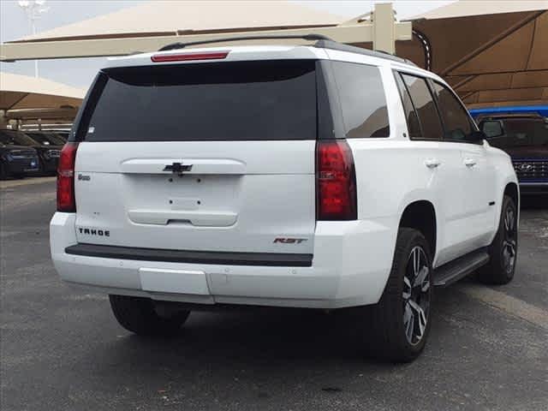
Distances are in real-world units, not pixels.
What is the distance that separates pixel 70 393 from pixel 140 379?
0.40 metres

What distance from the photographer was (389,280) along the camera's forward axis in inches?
161

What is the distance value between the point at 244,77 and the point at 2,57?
11.8 meters

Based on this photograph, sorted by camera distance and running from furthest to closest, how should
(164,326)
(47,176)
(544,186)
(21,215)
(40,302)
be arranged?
(47,176), (21,215), (544,186), (40,302), (164,326)

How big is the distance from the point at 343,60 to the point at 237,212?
106cm

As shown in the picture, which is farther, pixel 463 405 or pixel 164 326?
pixel 164 326

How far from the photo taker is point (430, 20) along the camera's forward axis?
15.3 meters

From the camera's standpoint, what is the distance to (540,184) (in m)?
11.9

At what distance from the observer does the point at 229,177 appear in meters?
3.76

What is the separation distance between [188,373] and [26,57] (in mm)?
11319

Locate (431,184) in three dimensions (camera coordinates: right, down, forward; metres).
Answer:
(0.99, -0.13, 4.55)

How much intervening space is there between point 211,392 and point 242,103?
1.59 m

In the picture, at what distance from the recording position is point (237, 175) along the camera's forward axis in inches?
147

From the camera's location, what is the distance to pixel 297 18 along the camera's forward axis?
46.6 feet

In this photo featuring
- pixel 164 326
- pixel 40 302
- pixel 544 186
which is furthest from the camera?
pixel 544 186

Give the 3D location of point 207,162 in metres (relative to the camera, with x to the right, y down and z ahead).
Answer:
(-0.35, -0.23, 3.77)

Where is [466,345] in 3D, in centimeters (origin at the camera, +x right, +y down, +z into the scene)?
(126, 91, 470)

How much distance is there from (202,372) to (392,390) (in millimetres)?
1137

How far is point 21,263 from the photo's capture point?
848cm

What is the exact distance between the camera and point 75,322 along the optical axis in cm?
557

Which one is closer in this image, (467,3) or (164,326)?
(164,326)

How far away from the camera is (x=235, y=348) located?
187 inches

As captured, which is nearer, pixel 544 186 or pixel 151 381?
pixel 151 381
